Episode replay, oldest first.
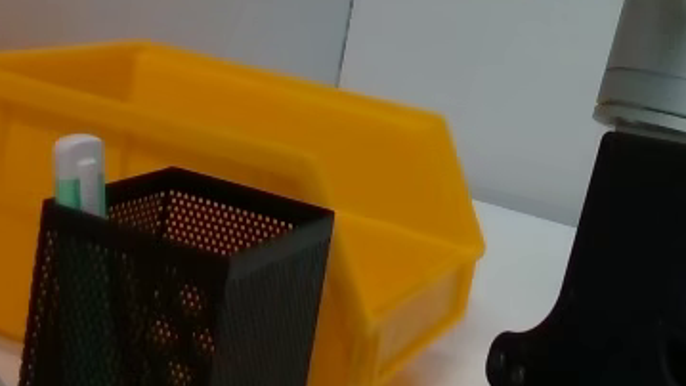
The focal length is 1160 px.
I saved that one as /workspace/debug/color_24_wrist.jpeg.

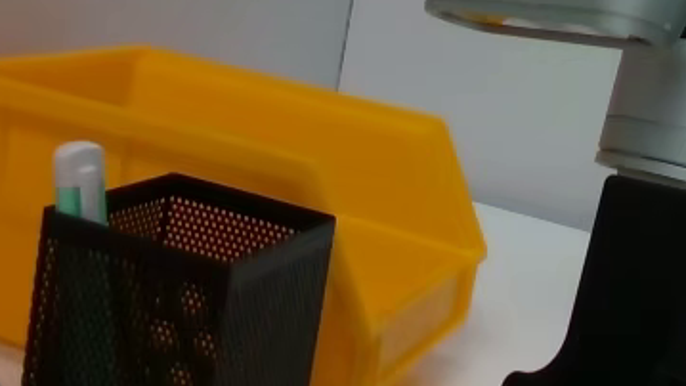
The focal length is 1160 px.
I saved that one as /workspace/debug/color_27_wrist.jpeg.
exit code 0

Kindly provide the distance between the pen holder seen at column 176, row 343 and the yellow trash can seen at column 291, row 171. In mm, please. 100 mm
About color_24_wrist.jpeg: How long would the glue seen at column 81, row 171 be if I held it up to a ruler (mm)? 25 mm
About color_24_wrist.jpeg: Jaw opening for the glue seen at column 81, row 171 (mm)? 16 mm
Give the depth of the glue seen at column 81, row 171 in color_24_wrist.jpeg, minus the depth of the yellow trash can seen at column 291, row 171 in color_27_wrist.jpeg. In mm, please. -67 mm
